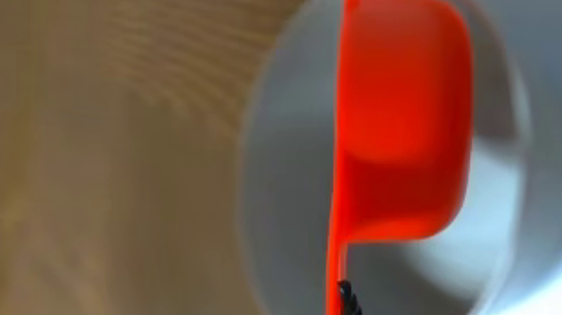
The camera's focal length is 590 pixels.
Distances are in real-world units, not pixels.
Prompt: Compute the norm of the vector from the spot at pixel (281, 207) to the spot at pixel (526, 231).
Response: 10.7 cm

Prompt: please estimate depth for the spot at pixel (54, 38)
Response: 77.8 cm

Prompt: Depth-wise, which is further back, the spot at pixel (281, 207) or the spot at pixel (123, 56)?
Response: The spot at pixel (123, 56)

Prompt: Please estimate how far the spot at pixel (54, 38) lies from the spot at pixel (328, 89).
Response: 65.1 cm

